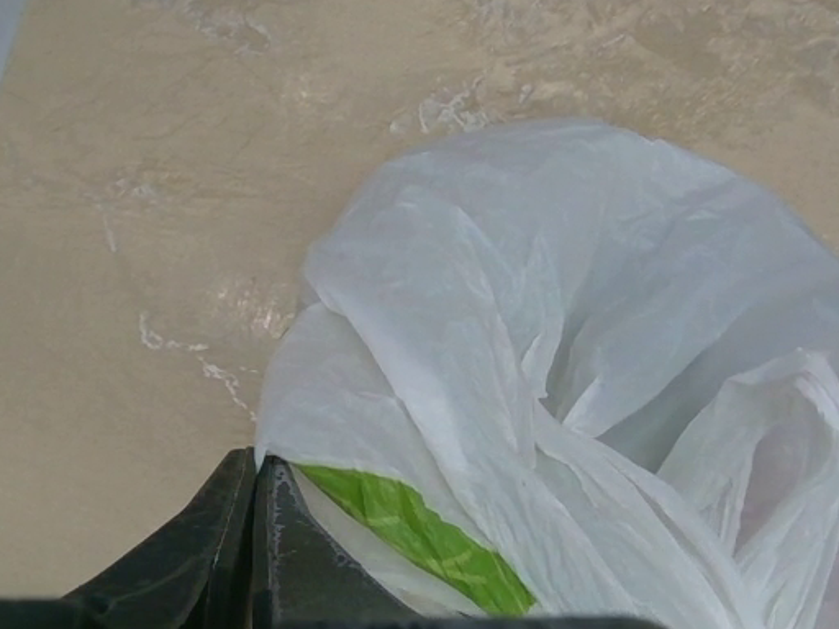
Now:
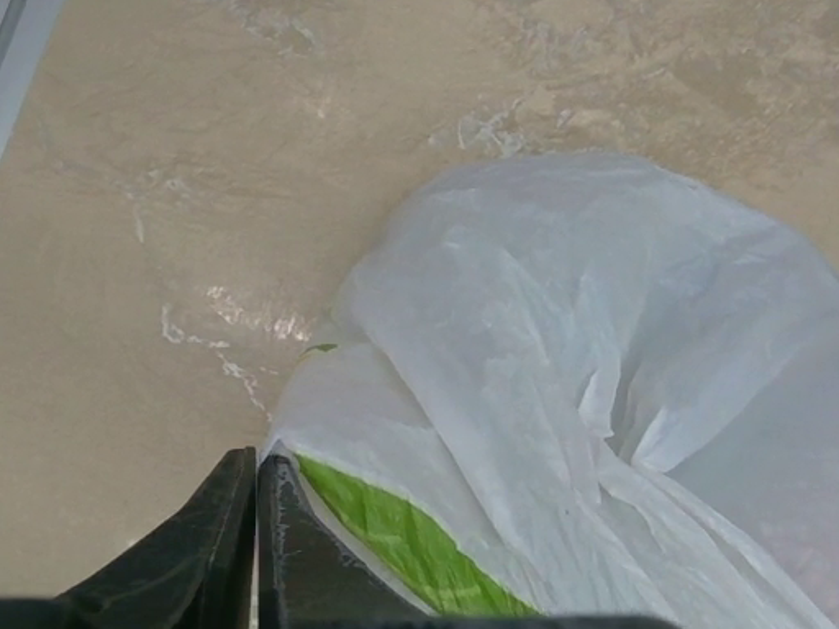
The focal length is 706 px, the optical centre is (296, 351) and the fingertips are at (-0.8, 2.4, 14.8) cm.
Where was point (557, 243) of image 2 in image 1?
[510, 201]
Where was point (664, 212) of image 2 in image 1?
[619, 166]
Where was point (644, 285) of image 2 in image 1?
[596, 243]
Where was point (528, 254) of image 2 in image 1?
[481, 213]
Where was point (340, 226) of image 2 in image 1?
[308, 220]
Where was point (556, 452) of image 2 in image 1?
[505, 415]
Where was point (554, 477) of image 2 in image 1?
[504, 440]
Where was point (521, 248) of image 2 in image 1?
[475, 207]
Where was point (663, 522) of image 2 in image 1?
[594, 479]
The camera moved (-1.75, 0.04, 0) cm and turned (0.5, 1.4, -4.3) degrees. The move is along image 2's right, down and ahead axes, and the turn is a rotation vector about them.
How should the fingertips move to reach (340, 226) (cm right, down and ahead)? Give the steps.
Match in image 1: (308, 220)
Lens distortion: small
Corrected for the turn = (308, 220) rotated by (-0.5, -1.4, 4.3) degrees = (300, 227)
Shift in x = 300 - 340 = -40 px
Pixels from centre = 300 - 296 = 4 px
Depth = (focal length × move right - pixels from centre × move ahead) / shift = (706 × (-1.75) - 4 × 0) / (-40) = (-1235.5 - 0) / (-40) = -1235.5 / (-40) = 30.9 cm
Right of the camera = (x - centre x) × depth / focal length = (340 - 296) × 30.9 / 706 = 1.9 cm
Down from the camera = (y - centre y) × depth / focal length = (226 - 351) × 30.9 / 706 = -5.5 cm
From the fingertips = (right, down, depth) - fingertips = (1.9, -5.5, 30.9) - (-0.8, 2.4, 14.8) = (2.7, -7.9, 16.1) cm
If I closed now, would that point be between the fingertips? no
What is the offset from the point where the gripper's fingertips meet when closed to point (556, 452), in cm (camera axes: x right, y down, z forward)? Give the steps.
Match in image 1: (505, 415)
Lens distortion: small
Corrected for the turn = (505, 415) rotated by (-0.5, -1.4, 4.3) degrees = (481, 436)
Shift in x = 481 - 556 = -75 px
Pixels from centre = 481 - 296 = 185 px
Depth = (focal length × move right - pixels from centre × move ahead) / shift = (706 × (-1.75) - 185 × 0) / (-75) = (-1235.5 - 0) / (-75) = -1235.5 / (-75) = 16.5 cm
Right of the camera = (x - centre x) × depth / focal length = (556 - 296) × 16.5 / 706 = 6.1 cm
Down from the camera = (y - centre y) × depth / focal length = (452 - 351) × 16.5 / 706 = 2.4 cm
From the fingertips = (right, down, depth) - fingertips = (6.1, 2.4, 16.5) - (-0.8, 2.4, 14.8) = (6.9, 0.0, 1.7) cm
If I closed now, would that point be between the fingertips? no
